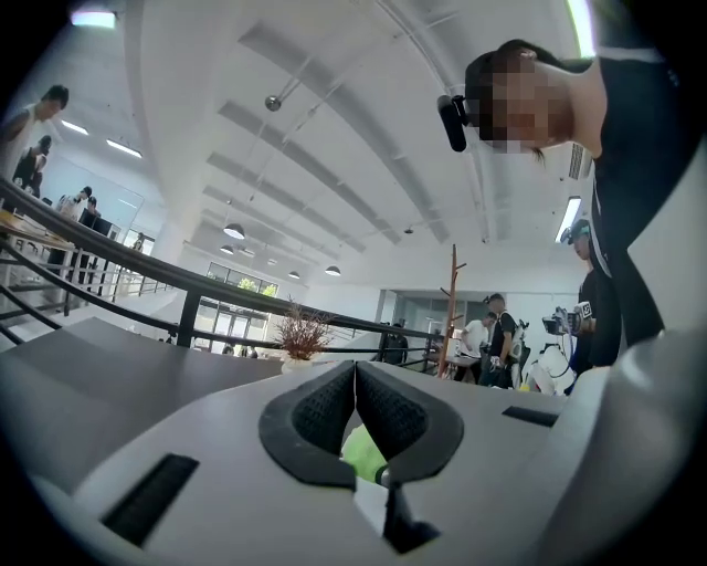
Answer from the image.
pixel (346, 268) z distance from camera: 6.73 m
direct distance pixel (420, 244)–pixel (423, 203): 1.88 m
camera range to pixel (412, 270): 4.99 m
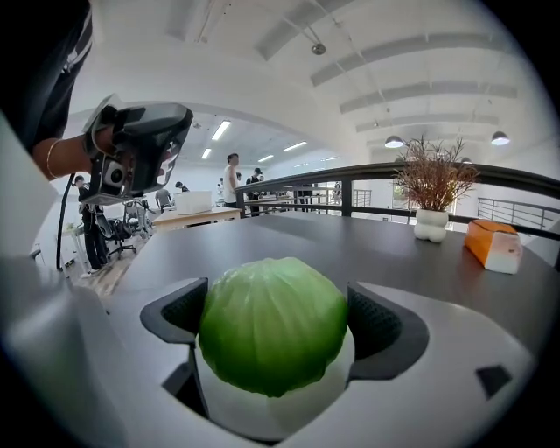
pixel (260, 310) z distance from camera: 0.08 m
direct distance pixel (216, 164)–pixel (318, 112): 5.64 m
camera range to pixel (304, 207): 0.99 m
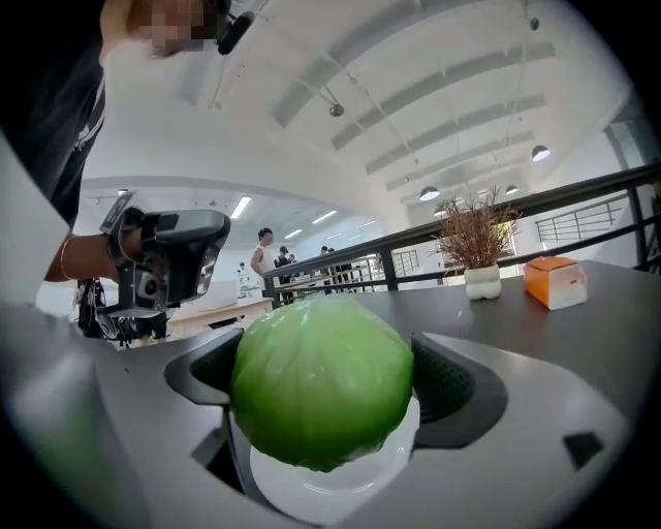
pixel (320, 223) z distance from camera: 6.34 m
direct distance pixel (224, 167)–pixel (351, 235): 4.99 m
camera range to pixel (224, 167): 1.63 m
